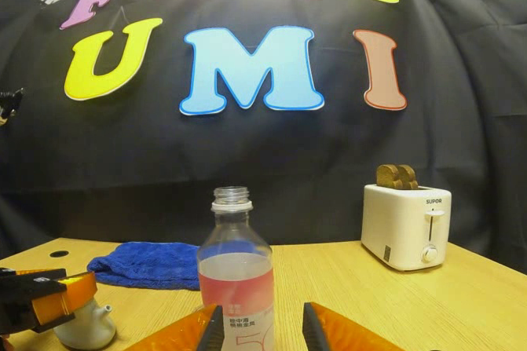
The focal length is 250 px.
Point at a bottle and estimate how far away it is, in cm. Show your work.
Location: (233, 254)
Opposite edges: (200, 284), (273, 279)
Size in pixels = sqrt((273 - 200)^2 + (284 - 279)^2) = 73 px
Physical size ≈ 4.7 cm
Distance from the camera = focal length * physical size / size in pixels = 250 * 4.7 / 73 = 16.1 cm
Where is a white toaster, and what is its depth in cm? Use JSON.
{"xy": [408, 214], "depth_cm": 34.8}
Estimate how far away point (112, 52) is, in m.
0.499
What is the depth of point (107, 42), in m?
0.493
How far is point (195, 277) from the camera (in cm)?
35.4
